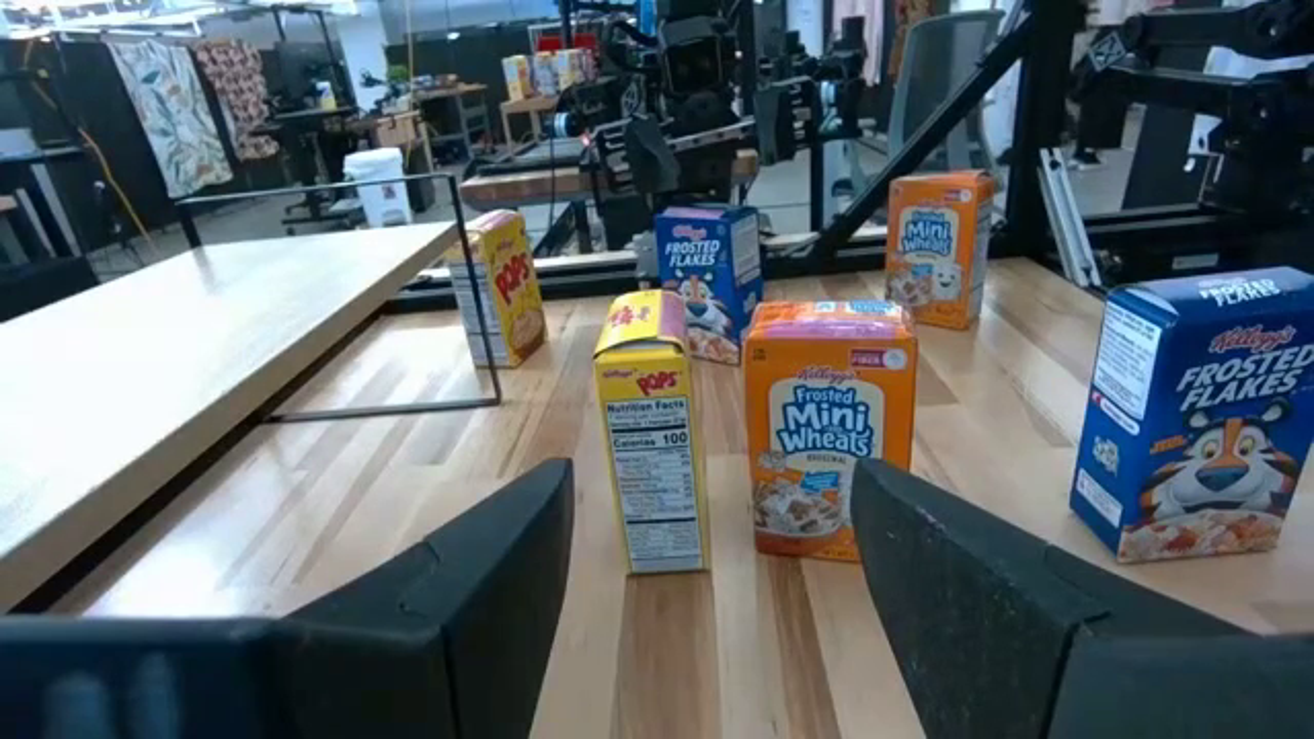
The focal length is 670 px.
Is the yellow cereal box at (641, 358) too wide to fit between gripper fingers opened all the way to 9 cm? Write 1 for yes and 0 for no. 0
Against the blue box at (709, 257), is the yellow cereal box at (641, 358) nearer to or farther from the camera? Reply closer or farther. Closer.
